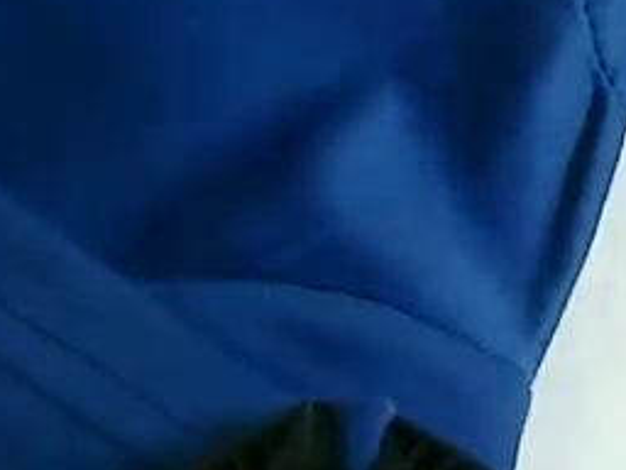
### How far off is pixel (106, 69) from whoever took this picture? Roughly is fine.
The distance from the camera to pixel (106, 69) is 18 cm.

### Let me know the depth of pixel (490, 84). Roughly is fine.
The photo places pixel (490, 84) at a depth of 18 cm.

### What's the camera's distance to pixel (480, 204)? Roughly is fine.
From the viewpoint of this photo, pixel (480, 204) is 18 cm away.

